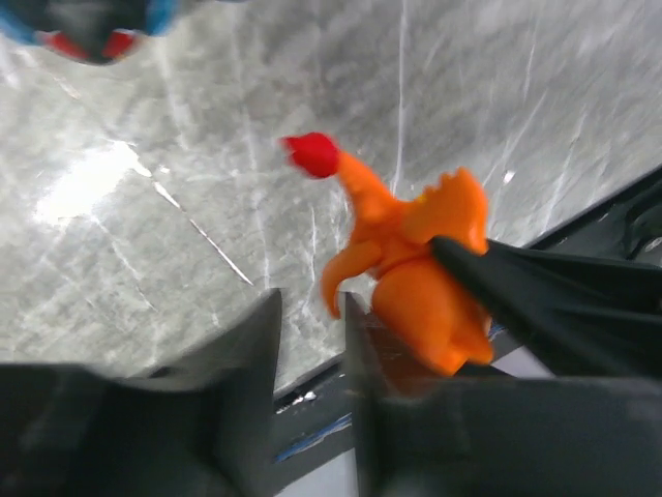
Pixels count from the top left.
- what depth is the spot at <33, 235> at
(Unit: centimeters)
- Maybe 18.3 cm.
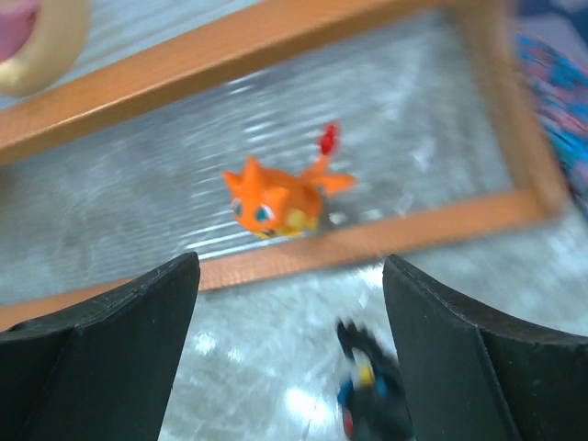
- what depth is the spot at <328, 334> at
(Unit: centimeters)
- Maybe 23.4 cm.
